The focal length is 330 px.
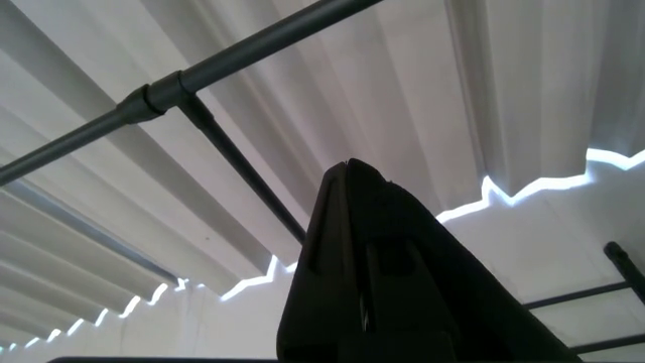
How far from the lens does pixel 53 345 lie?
179.4 centimetres

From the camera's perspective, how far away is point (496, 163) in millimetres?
1161

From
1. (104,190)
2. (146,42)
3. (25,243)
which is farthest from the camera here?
(25,243)

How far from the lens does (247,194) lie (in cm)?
113.9

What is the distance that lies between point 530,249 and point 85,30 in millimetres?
1447

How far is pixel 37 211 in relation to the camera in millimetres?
1210

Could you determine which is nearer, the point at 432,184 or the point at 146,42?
the point at 146,42

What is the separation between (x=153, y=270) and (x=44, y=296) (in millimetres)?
555

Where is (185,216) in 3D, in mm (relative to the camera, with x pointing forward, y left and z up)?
(1170, 482, -119)

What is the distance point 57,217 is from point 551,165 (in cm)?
185.5

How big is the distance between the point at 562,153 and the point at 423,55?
26.62 inches

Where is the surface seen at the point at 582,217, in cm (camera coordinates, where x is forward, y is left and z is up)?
(112.0, -90.3, -11.8)

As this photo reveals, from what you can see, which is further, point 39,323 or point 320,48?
point 39,323

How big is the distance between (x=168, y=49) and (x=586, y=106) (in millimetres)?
1204

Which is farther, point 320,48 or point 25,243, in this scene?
point 25,243

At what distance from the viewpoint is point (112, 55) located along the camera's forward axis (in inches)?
30.86

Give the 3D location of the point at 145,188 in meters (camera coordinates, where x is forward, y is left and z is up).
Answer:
(1.058, 0.568, -0.016)

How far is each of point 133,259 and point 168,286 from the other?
29.5 cm

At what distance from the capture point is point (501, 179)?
1.22 metres

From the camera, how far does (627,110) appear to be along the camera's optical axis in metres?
1.03

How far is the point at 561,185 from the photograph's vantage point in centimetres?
120.7

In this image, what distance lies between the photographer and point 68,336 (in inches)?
70.58

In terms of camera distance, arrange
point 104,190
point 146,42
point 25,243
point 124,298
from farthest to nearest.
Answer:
1. point 124,298
2. point 25,243
3. point 104,190
4. point 146,42
